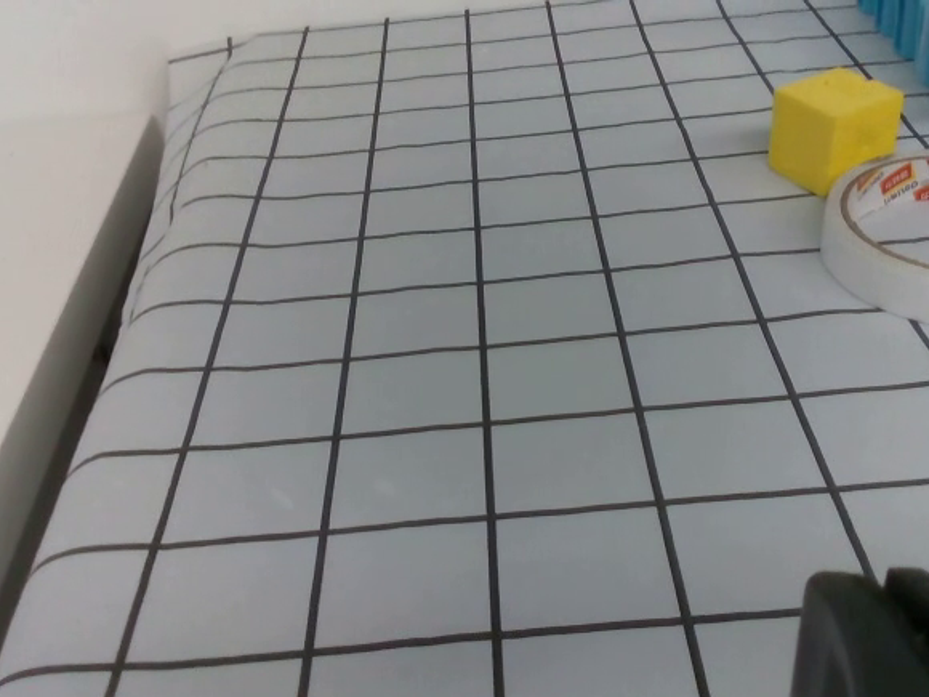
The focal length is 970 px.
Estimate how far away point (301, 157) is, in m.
0.478
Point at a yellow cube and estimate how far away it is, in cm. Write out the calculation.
Position in the image: (836, 119)
Opposite edges: (772, 126), (895, 138)
Span in the image = √((895 − 772)² + (138 − 126)²) = 124 px
Real span ≈ 4.9 cm
Depth = focal length × real span / span in the image = 970 × 4.9 / 124 = 38.3 cm
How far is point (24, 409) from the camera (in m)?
0.430
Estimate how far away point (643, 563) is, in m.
0.267
